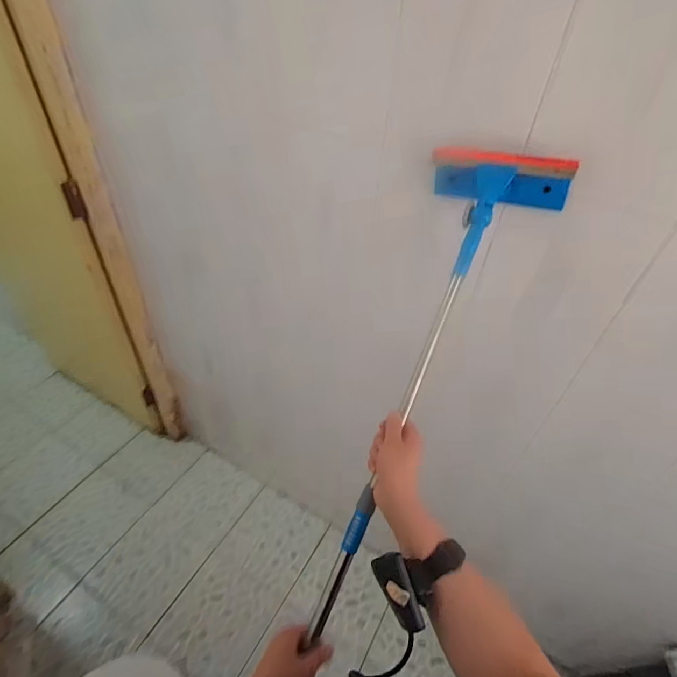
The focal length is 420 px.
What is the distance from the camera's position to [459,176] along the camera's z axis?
1.937 feet

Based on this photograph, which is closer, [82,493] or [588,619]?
[588,619]

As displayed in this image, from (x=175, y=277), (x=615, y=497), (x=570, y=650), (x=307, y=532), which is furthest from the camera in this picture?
(x=307, y=532)

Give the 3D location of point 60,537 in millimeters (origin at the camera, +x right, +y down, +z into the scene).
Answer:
(-994, 712, 1483)

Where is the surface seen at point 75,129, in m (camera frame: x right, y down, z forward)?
(-0.606, -0.482, 0.957)

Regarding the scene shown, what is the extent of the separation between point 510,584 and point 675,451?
446 millimetres

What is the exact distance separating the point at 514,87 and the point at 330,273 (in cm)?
45.7

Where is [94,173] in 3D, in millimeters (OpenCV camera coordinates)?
(-596, -403, 1014)

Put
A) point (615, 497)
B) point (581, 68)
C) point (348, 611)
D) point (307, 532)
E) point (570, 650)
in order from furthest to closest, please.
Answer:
point (307, 532) → point (348, 611) → point (570, 650) → point (615, 497) → point (581, 68)

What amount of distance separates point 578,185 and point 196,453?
5.462 ft

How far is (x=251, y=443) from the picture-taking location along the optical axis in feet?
5.356

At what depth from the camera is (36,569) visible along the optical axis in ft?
4.477

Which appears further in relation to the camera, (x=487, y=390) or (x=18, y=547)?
(x=18, y=547)

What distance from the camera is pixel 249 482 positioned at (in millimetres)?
1684

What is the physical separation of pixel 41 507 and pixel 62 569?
270mm

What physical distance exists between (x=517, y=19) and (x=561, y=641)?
3.712 ft

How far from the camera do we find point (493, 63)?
52.8 centimetres

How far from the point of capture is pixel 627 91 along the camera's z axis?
47.7 centimetres

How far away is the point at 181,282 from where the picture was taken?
1146 millimetres

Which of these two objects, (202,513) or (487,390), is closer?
(487,390)

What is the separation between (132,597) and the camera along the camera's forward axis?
1.379 meters

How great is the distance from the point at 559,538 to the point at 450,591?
58.5 cm

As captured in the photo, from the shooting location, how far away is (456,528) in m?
0.955
